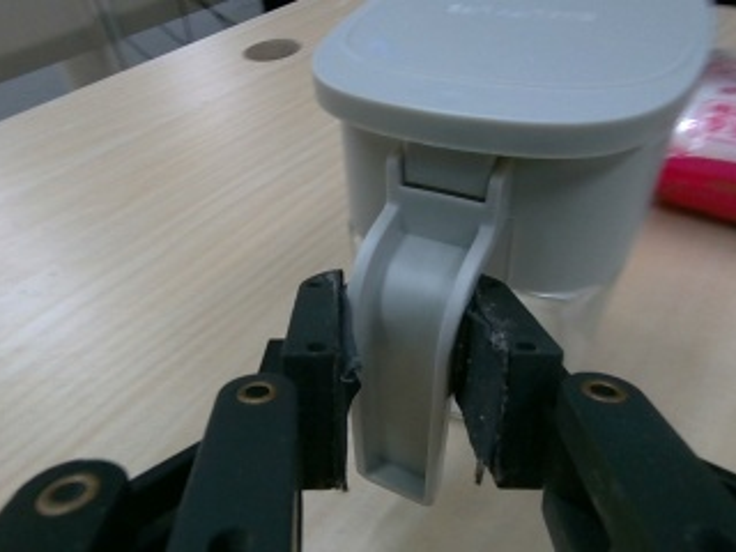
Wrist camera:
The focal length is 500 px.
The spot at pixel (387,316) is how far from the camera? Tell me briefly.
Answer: 9.1 centimetres, roughly.
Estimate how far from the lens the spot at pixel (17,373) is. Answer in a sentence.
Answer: I'd estimate 19.1 centimetres.
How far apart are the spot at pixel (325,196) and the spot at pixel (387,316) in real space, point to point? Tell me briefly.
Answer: roughly 17.9 centimetres
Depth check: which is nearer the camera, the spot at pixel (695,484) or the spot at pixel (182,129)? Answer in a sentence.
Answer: The spot at pixel (695,484) is nearer the lens.
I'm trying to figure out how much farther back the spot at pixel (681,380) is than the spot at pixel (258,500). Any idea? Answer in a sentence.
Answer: The gap is 12.0 centimetres.
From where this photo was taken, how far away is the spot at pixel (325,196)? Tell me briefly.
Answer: 26.2 centimetres, roughly.
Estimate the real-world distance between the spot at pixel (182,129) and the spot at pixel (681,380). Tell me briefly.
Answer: Estimated: 30.7 centimetres.
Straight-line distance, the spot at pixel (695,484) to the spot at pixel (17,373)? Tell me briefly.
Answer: About 22.1 centimetres.
